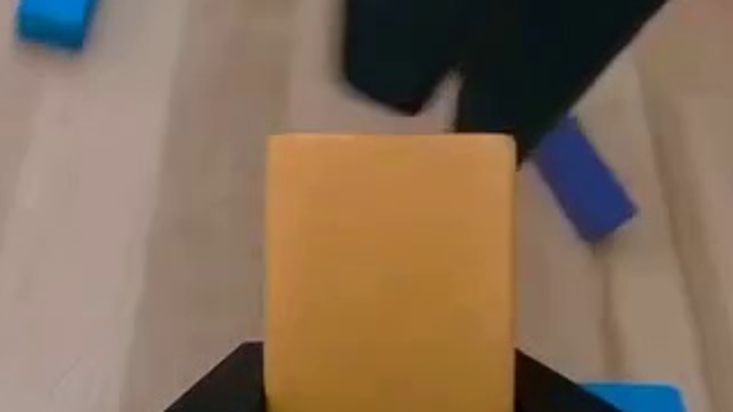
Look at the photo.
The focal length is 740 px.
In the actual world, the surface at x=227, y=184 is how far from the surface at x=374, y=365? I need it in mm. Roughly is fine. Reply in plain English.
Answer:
Somewhere around 204 mm.
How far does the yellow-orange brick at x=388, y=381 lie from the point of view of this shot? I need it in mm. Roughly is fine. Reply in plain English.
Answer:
I'd estimate 86 mm.
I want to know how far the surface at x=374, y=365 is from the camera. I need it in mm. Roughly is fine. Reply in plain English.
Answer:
Around 87 mm.
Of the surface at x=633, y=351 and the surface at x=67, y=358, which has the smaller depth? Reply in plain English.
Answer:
The surface at x=67, y=358 is the nearer one.
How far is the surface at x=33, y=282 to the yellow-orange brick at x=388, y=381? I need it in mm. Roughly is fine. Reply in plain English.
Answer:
Close to 186 mm.
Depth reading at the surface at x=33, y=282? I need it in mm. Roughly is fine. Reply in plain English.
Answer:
Estimated at 235 mm.
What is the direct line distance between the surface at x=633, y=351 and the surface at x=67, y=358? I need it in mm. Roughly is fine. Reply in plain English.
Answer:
roughly 224 mm
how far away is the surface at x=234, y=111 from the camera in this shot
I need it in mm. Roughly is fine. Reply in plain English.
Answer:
Estimated at 300 mm.
